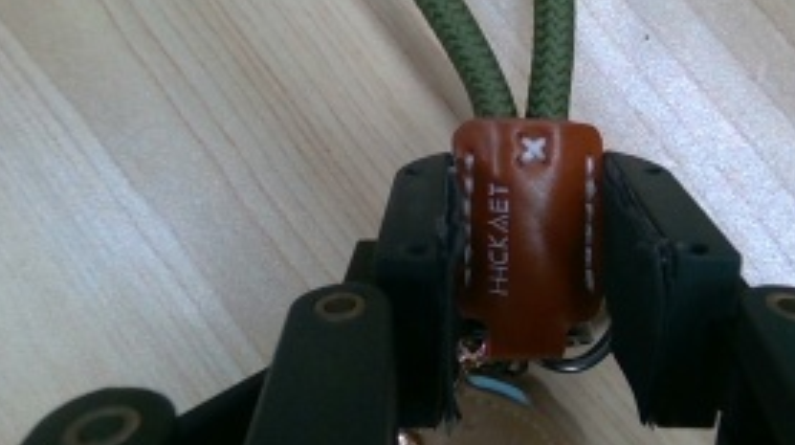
- gripper aperture needed for the orange tag in m?
- 0.018 m
- What is the real-world size of the orange tag at its longest in m?
- 0.031 m
